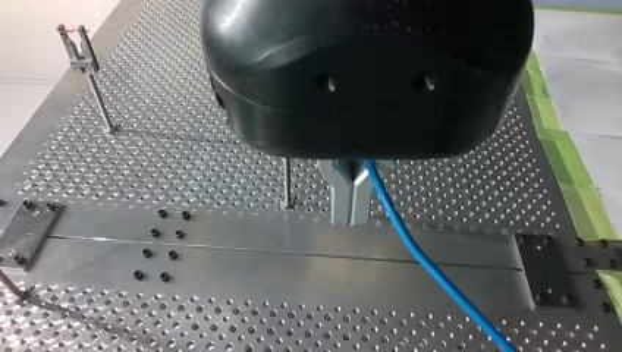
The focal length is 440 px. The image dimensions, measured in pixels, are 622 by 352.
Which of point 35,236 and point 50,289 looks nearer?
point 50,289

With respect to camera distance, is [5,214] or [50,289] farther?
[5,214]

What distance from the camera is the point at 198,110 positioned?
0.715 meters

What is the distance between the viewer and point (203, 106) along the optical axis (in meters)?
0.723

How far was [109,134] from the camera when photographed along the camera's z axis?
67.2cm

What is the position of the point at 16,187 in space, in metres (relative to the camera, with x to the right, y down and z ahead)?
(-0.397, 0.002, 0.596)

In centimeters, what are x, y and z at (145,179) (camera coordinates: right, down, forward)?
(-23.1, -0.8, 61.3)

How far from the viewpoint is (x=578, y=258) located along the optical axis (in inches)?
21.46

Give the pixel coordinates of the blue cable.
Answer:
(418, 253)

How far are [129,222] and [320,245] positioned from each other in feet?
0.793

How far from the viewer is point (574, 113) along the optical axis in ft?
2.449

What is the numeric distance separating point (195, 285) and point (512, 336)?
350 mm

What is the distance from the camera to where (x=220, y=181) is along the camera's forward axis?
0.615 meters

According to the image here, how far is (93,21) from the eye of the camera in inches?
65.26

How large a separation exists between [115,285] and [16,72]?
1775 mm

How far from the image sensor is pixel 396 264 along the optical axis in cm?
53.2

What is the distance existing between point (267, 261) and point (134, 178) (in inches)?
9.15
